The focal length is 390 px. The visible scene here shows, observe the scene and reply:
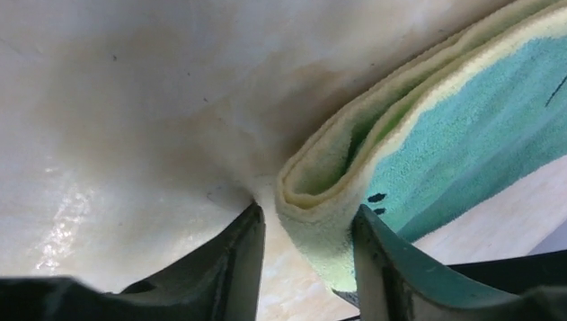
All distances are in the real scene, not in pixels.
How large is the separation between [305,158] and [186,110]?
4.5 centimetres

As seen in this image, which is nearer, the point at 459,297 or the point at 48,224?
the point at 459,297

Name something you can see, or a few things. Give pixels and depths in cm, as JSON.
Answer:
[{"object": "yellow-and-teal towel", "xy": [494, 116], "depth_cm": 16.3}]

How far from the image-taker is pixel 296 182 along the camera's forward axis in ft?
0.438

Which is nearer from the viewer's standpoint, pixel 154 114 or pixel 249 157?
pixel 154 114

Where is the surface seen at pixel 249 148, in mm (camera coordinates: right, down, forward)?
(-11, -4, 127)

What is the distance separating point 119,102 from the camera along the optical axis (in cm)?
9.5

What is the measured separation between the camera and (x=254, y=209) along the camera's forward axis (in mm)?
133

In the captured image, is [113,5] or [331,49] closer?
[113,5]

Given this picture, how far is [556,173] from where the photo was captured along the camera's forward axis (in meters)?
0.361

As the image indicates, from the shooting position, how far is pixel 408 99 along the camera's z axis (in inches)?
5.19

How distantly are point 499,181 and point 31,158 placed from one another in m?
0.224

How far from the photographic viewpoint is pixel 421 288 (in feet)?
0.226

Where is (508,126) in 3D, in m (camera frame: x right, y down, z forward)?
(0.107, -0.016, 0.178)

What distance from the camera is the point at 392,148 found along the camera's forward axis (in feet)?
0.447

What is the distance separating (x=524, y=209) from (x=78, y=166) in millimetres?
422

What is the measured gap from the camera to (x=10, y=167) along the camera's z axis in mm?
93

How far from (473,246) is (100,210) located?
378 millimetres
